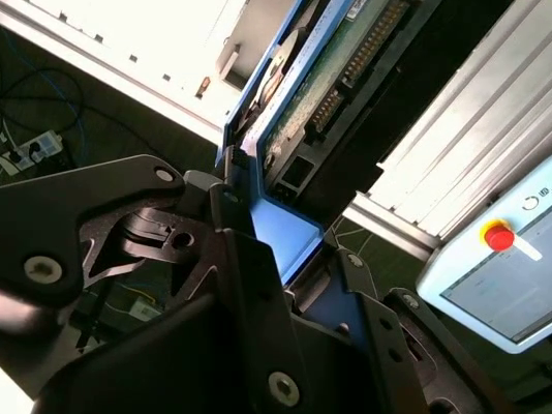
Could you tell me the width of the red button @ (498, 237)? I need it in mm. 29
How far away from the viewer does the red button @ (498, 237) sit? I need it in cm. 46.9
